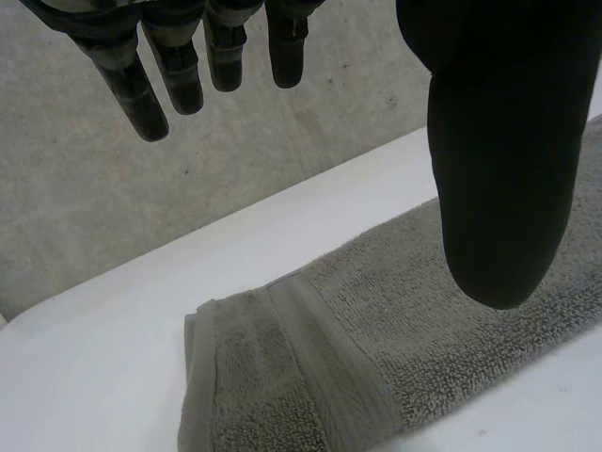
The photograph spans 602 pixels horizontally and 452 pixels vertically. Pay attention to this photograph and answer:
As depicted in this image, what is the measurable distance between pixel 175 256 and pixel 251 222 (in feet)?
0.431

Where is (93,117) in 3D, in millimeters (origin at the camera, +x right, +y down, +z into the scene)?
(-324, -174, 569)

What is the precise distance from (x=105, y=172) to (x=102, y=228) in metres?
0.093

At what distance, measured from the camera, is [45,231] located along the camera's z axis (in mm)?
584

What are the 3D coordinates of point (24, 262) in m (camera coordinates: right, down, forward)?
(-0.443, 0.053, 0.585)

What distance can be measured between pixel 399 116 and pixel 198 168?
1.346 ft

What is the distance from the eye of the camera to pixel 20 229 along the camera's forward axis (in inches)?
22.52

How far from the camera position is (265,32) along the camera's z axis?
62.4 cm

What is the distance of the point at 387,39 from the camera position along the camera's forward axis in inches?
27.59

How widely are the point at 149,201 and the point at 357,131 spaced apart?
1.343ft

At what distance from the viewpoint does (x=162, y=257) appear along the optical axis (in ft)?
1.964

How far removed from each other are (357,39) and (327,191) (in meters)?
0.305

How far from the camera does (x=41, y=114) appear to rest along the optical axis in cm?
54.6

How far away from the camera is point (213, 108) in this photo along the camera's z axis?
0.626 m

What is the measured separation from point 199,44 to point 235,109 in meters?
0.114

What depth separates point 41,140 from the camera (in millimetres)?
554

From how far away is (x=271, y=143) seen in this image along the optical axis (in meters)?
0.673

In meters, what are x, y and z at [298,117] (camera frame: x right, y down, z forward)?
(-0.006, -0.206, 0.679)
